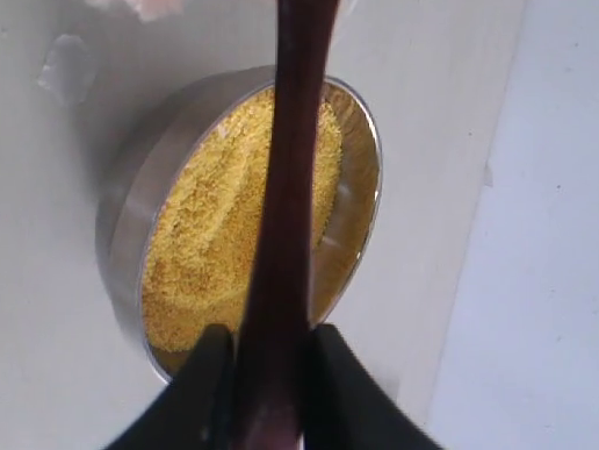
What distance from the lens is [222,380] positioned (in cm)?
9.2

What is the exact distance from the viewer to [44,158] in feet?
0.70

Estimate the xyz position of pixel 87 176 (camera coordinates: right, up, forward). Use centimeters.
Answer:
(-8.6, 2.0, 22.9)

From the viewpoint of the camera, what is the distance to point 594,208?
48.3 cm

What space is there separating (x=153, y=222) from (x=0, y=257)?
3.00 inches

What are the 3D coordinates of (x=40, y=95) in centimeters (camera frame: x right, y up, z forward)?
(-9.3, 4.6, 20.2)

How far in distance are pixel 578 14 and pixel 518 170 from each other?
5.26 inches

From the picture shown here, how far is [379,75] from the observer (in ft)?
1.16

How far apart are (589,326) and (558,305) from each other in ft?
0.09

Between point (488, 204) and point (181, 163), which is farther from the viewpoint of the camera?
point (488, 204)

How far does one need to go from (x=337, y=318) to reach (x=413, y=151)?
5.39 inches

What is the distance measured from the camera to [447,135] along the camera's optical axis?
45.6 cm

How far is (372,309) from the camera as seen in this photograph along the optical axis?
1.575 feet

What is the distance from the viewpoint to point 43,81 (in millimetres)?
200

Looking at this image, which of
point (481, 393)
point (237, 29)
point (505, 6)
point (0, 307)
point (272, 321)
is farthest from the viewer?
point (481, 393)

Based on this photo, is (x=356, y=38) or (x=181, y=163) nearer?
(x=181, y=163)

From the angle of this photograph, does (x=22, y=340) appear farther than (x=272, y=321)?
Yes

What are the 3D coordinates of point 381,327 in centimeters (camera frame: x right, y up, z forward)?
(7.1, -8.9, 50.8)

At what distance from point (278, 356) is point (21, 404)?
0.634 feet

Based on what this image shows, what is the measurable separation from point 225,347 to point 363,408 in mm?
29

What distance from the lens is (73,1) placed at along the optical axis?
19.7cm

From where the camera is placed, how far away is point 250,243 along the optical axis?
0.26m

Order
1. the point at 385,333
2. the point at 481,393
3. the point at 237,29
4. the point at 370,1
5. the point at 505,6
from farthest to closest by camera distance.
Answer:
the point at 481,393
the point at 385,333
the point at 505,6
the point at 370,1
the point at 237,29
